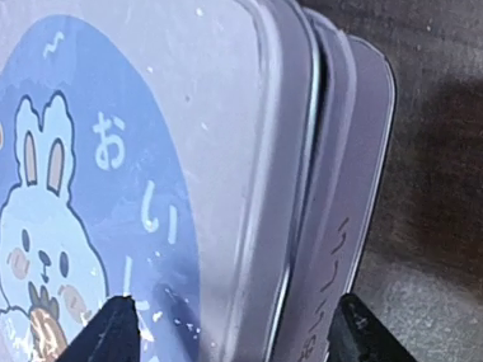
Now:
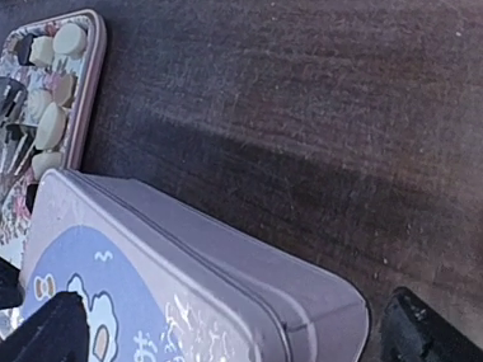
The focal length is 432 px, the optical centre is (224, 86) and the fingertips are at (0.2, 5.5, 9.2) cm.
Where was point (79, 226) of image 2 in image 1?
[29, 29]
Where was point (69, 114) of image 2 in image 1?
out of view
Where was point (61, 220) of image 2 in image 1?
[9, 38]
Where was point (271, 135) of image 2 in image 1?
out of view
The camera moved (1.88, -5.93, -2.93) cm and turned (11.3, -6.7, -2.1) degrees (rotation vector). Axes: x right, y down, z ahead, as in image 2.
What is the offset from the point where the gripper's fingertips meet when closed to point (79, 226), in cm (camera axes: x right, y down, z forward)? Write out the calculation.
Match in image 1: (29, 29)
Lens distortion: too large to triangulate
Estimated depth ≈ 18.9 cm
Right of the camera ≈ -6.9 cm
Down from the camera ≈ 6.7 cm
Offset = (right, down, depth) - fingertips = (-6.9, 6.7, 18.9) - (0.2, 5.5, 9.2) = (-7.1, 1.2, 9.7) cm
Between the fingers? no
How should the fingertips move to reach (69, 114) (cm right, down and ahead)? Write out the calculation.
Match in image 1: out of view, so can't triangulate
Estimated depth ≈ 31.8 cm
Right of the camera ≈ -12.0 cm
Down from the camera ≈ 2.2 cm
Offset = (right, down, depth) - fingertips = (-12.0, 2.2, 31.8) - (0.2, 5.5, 9.2) = (-12.2, -3.3, 22.6) cm
Between the fingers? no
